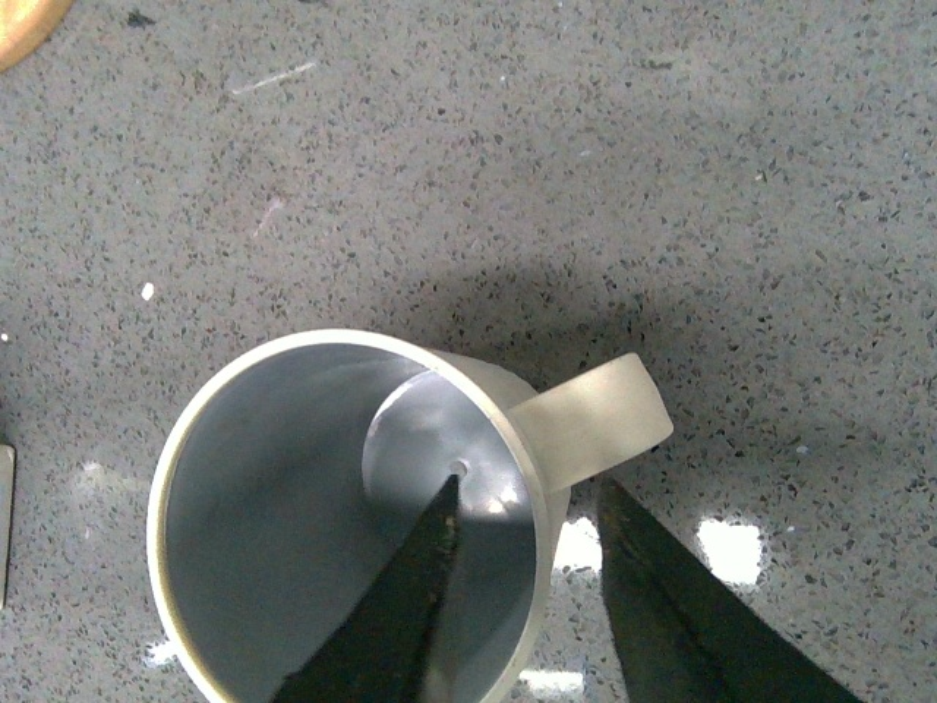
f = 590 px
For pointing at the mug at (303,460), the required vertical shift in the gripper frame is down.
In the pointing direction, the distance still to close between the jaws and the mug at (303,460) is 48 millimetres.
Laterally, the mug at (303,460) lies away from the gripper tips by 53 millimetres to the left.
